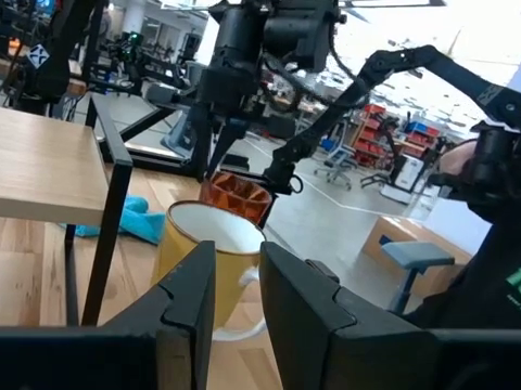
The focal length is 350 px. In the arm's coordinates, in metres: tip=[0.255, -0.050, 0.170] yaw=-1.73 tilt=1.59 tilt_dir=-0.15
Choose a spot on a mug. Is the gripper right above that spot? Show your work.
Mug: at (233, 273)
Going straight down, the gripper lands: below the image
Error right in the image ≈ 0.038 m
Error up in the image ≈ 0.159 m
Image right, in the arm's axes = (cos(yaw), sin(yaw)) = (cos(-1.73), sin(-1.73)) = (-0.159, -0.987)
Image up, in the arm's axes = (-sin(yaw), cos(yaw)) = (0.987, -0.159)
Move = error right × image right + error up × image up = 0.038 × (-0.159, -0.987) + 0.159 × (0.987, -0.159) = (0.151, -0.063) m
Target = tip + move = (0.255, -0.050) + (0.151, -0.063) = (0.406, -0.113) m
Distance to move = √(0.151² + (-0.063)²) = 0.164 m
Lined up (within 0.02 m)? 0.164 ≥ 0.02, so no
